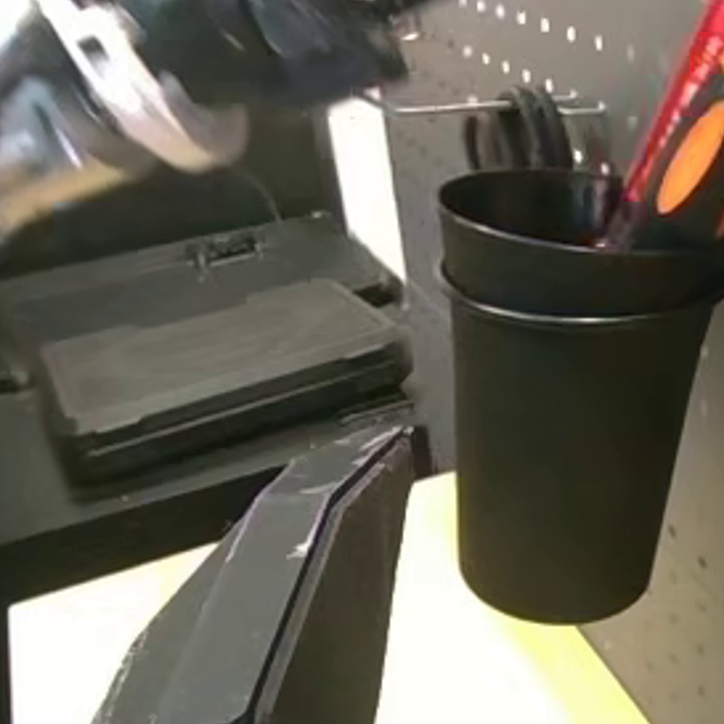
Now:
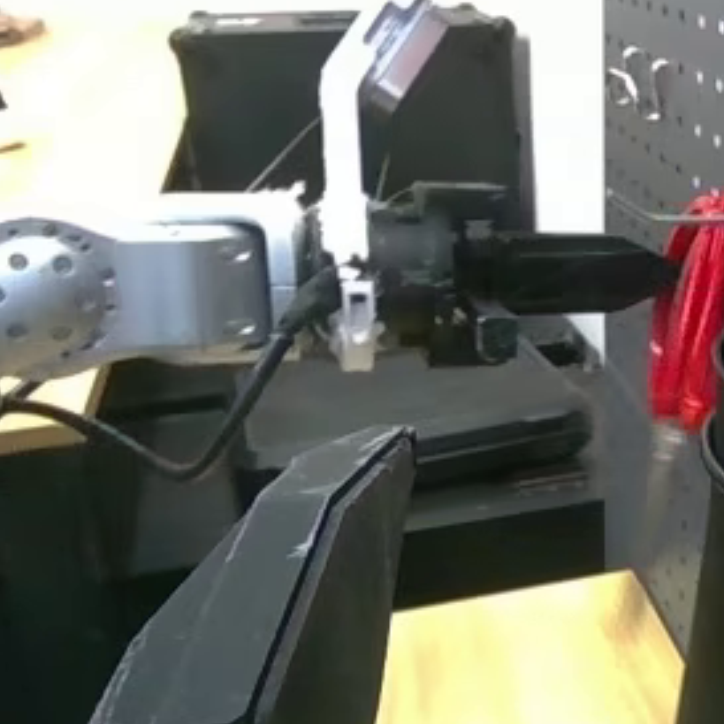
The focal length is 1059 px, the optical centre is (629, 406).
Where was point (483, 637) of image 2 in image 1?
hidden
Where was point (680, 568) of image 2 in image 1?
hidden
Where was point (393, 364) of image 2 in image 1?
[208, 321]
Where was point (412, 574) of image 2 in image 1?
hidden
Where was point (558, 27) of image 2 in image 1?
out of view
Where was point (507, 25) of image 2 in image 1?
out of view
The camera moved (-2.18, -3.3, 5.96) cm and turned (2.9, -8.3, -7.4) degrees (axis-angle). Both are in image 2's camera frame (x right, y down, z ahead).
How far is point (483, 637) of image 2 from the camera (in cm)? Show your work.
Match in image 1: hidden, so can't triangulate
Depth by eye: about 62.6 cm
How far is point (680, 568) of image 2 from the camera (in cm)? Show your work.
Match in image 1: hidden, so can't triangulate
Depth by eye: about 58.9 cm
